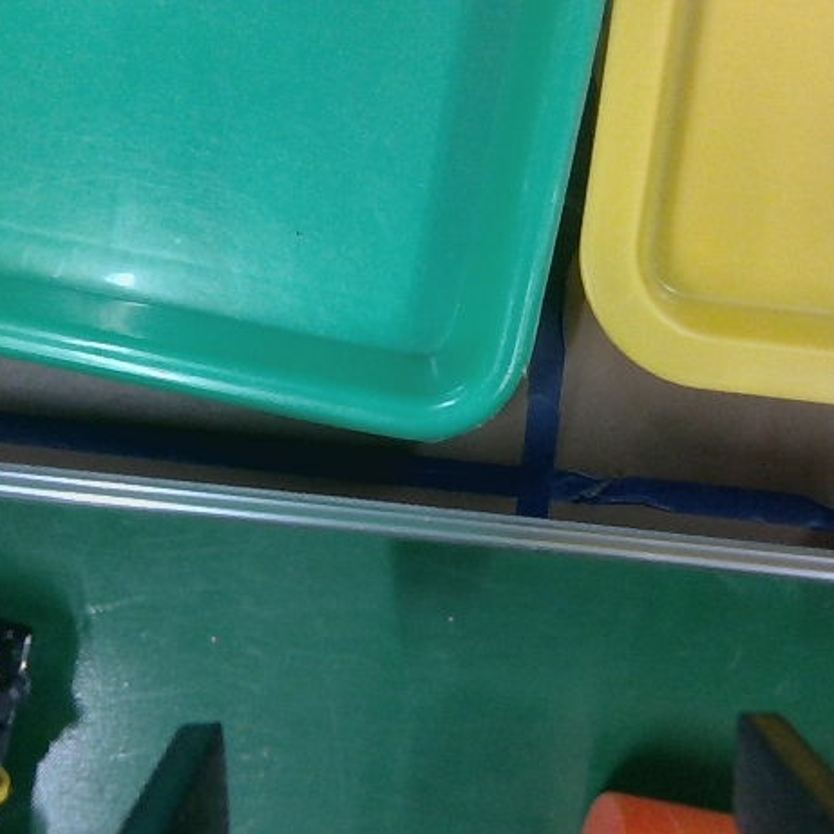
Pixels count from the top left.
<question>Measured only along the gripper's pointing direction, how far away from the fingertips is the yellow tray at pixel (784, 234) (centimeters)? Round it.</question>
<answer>Approximately 9 cm.</answer>
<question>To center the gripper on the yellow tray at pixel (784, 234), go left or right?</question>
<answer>Right.</answer>
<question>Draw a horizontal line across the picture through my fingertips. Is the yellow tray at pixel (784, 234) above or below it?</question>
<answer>Above.</answer>
